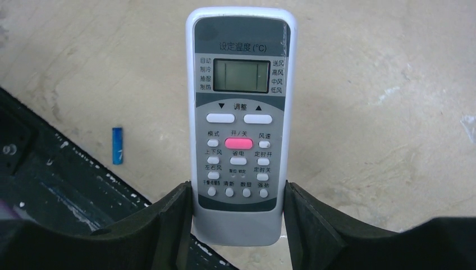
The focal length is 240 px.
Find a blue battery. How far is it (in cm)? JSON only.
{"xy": [118, 154], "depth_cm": 27.7}
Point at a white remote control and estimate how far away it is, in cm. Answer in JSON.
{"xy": [242, 37], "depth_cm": 11.3}
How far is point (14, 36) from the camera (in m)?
0.306
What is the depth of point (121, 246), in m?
0.055
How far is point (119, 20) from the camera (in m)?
0.275
